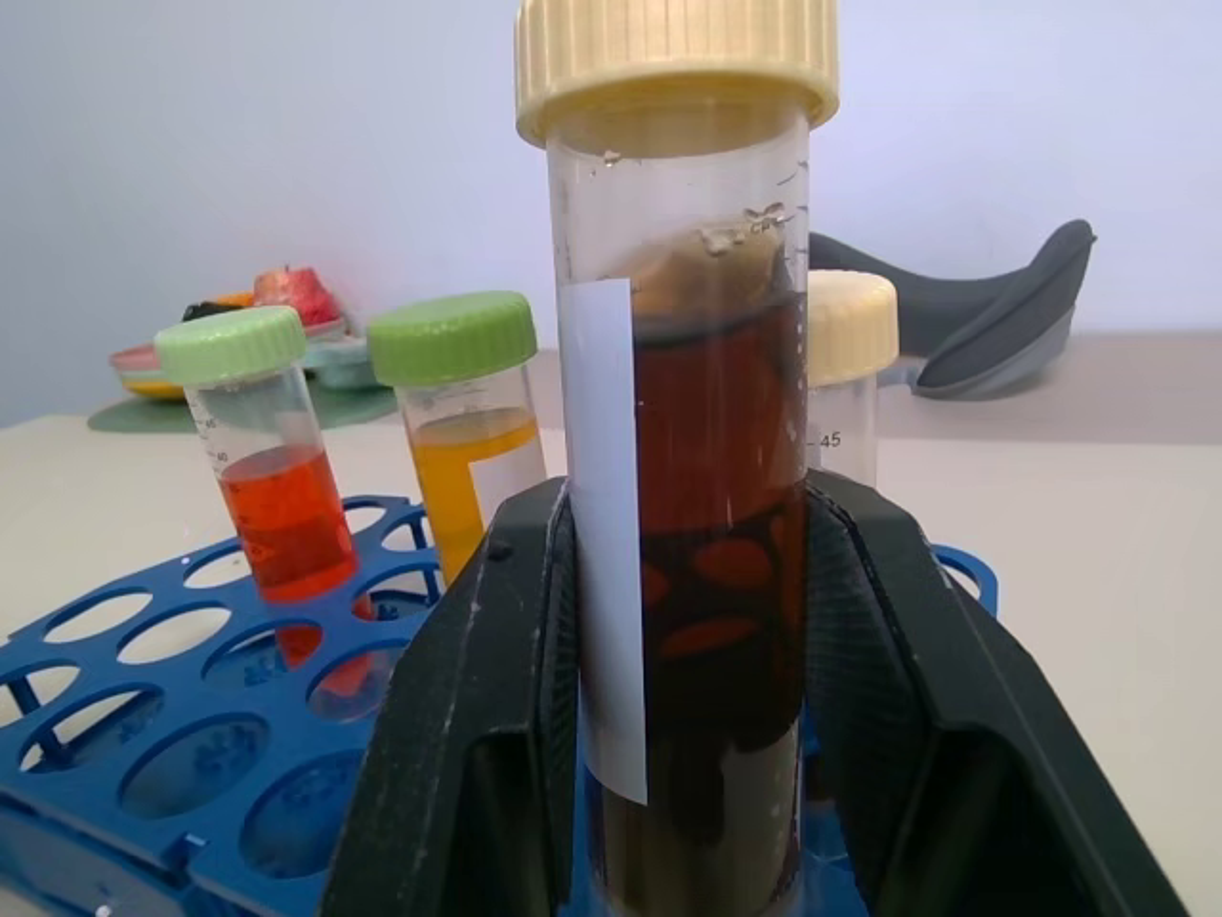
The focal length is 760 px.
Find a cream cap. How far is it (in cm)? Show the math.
Location: (850, 306)
Opposite edges: (853, 272), (853, 379)
Apparent size = 379 - 272 = 107 px
Physical size ≈ 1.8 cm
Distance from the camera = focal length * physical size / apparent size = 760 * 1.8 / 107 = 12.8 cm
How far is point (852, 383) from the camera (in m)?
0.123
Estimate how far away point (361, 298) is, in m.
0.737
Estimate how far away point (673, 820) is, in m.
0.083
